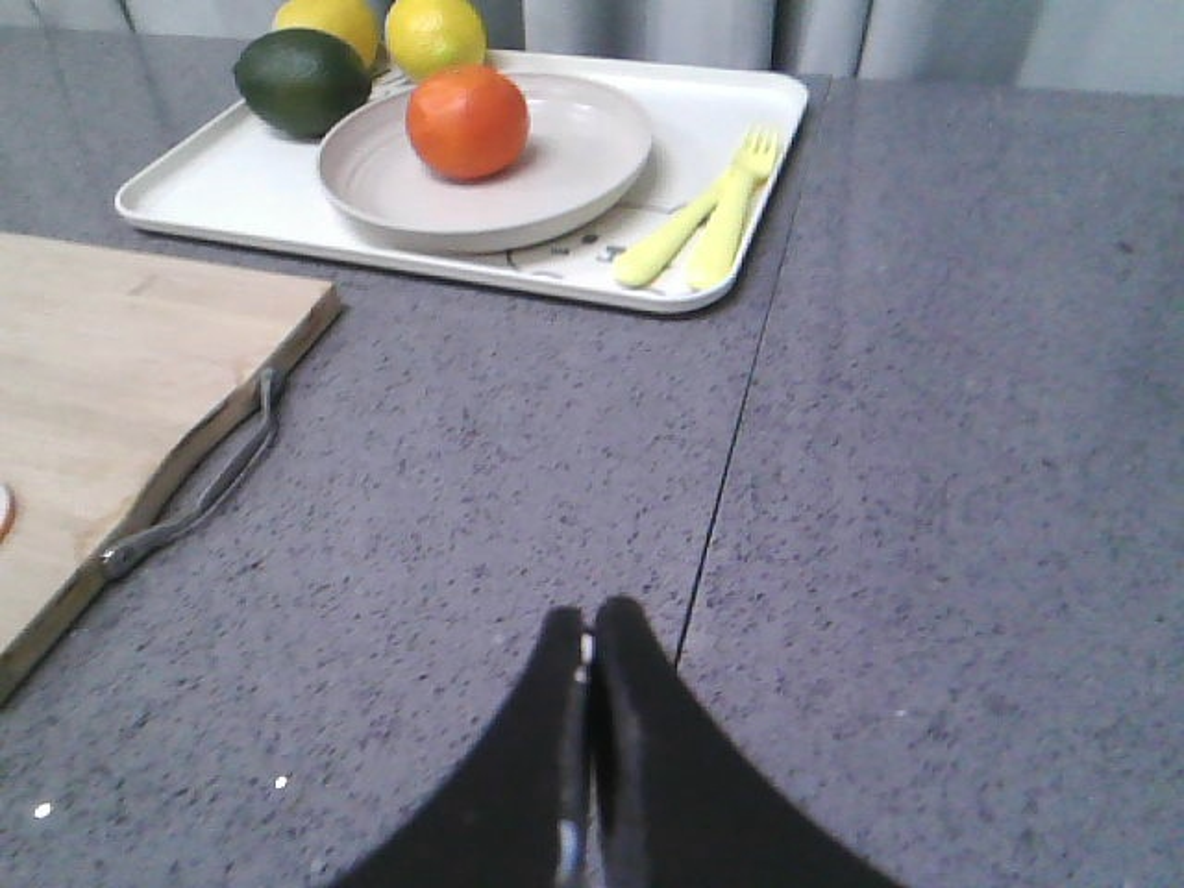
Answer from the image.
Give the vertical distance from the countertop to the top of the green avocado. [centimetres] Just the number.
6.4
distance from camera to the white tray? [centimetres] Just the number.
57.3
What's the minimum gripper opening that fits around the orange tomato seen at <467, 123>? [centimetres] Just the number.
7.0
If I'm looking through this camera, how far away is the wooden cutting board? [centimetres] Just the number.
42.0
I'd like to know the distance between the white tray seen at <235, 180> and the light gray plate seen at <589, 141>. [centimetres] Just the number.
22.4
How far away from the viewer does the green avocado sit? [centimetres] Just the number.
57.1
